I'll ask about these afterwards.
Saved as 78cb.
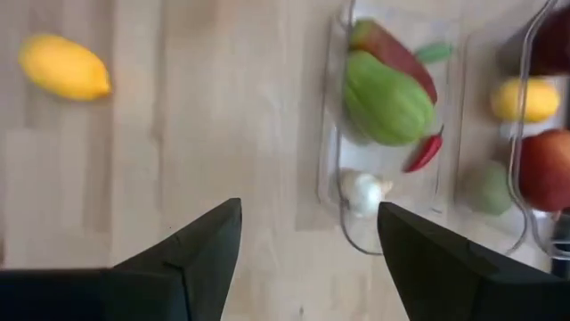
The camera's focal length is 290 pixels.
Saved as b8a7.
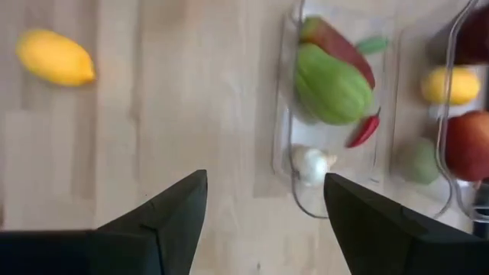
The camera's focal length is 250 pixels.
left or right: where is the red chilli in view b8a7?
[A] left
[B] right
[B] right
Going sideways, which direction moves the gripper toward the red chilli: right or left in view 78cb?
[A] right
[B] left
[A] right
